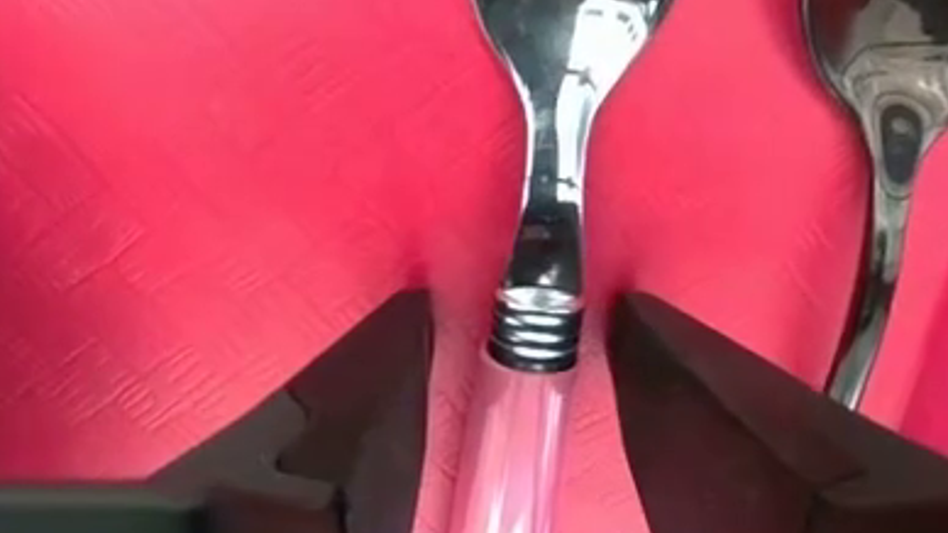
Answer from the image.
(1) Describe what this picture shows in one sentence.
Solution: Two shiny metal utensils lie on a pinkish-red textured surface, with the dark jaws of a gripper on either side of the one that has a pink handle.
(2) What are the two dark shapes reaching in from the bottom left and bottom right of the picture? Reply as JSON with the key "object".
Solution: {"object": "gripper jaws"}
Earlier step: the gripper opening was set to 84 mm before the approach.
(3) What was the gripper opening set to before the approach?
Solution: 84 mm
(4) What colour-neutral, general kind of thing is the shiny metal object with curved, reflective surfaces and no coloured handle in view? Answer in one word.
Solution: Utensil
(5) Which one is the hand closer to, the point @ 575,37 or the pink handle @ 511,477?
Solution: The pink handle
